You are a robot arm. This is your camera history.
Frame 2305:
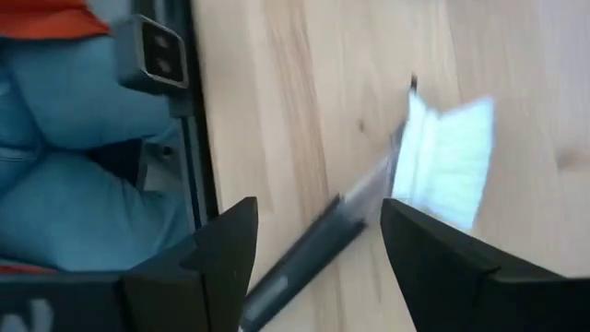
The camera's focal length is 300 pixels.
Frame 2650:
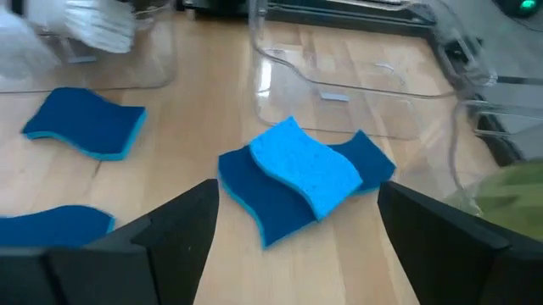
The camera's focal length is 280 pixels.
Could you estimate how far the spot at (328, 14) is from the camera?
Depth: 46.6 centimetres.
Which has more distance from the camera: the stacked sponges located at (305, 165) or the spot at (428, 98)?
The spot at (428, 98) sits farther back.
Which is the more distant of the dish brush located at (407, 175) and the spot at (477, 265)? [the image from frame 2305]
The dish brush located at (407, 175) is deeper.
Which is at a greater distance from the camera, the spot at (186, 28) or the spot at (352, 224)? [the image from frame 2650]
The spot at (186, 28) is further away.
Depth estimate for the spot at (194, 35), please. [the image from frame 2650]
It's roughly 40.9 centimetres from the lens.
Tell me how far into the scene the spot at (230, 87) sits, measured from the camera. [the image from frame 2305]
23.9 centimetres or so.
